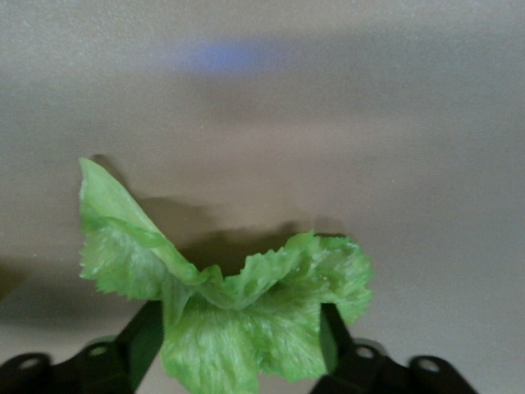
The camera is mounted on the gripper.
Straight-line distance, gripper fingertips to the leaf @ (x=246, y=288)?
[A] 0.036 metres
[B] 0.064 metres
[A] 0.036 metres
